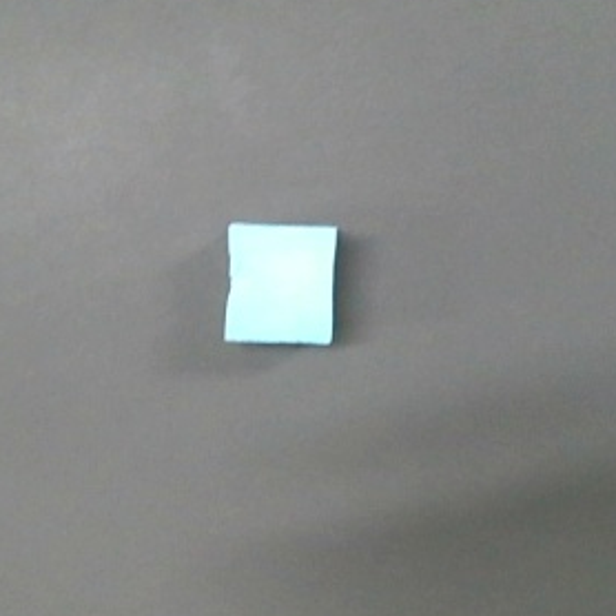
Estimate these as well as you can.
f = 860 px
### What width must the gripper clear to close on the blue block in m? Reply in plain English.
Roughly 0.054 m.

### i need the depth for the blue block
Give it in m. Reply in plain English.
Roughly 0.457 m.

